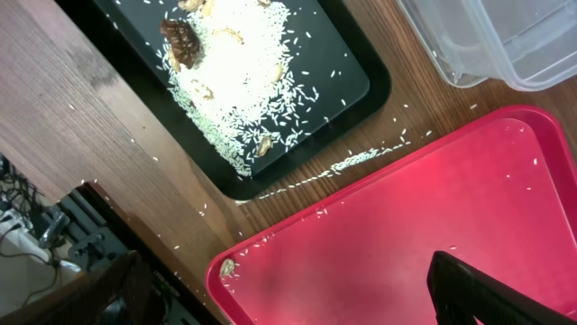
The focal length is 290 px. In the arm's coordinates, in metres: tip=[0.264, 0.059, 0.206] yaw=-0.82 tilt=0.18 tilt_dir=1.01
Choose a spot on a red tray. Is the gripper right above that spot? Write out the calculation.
Red tray: pixel (473, 199)
Where the gripper would land: (297, 137)
Error right in the image ≈ 0.192 m
Error up in the image ≈ -0.063 m
Image right, in the arm's axes = (cos(yaw), sin(yaw)) = (cos(-0.82), sin(-0.82)) = (0.682, -0.731)
Image up, in the arm's axes = (-sin(yaw), cos(yaw)) = (0.731, 0.682)
Move = error right × image right + error up × image up = 0.192 × (0.682, -0.731) + (-0.063) × (0.731, 0.682) = (0.085, -0.183) m
Target = tip + move = (0.264, 0.059) + (0.085, -0.183) = (0.349, -0.124) m
Length of the move = √(0.085² + (-0.183)²) = 0.202 m
Lined up (within 0.02 m)? 0.202 ≥ 0.02, so no
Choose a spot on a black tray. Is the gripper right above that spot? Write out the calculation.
Black tray: pixel (363, 88)
Where the gripper would land: (297, 137)
Error right in the image ≈ 0.064 m
Error up in the image ≈ 0.050 m
Image right, in the arm's axes = (cos(yaw), sin(yaw)) = (cos(-0.82), sin(-0.82)) = (0.682, -0.731)
Image up, in the arm's axes = (-sin(yaw), cos(yaw)) = (0.731, 0.682)
Move = error right × image right + error up × image up = 0.064 × (0.682, -0.731) + 0.050 × (0.731, 0.682) = (0.080, -0.013) m
Target = tip + move = (0.264, 0.059) + (0.080, -0.013) = (0.344, 0.046) m
Length of the move = √(0.080² + (-0.013)²) = 0.081 m
Lined up (within 0.02 m)? 0.081 ≥ 0.02, so no
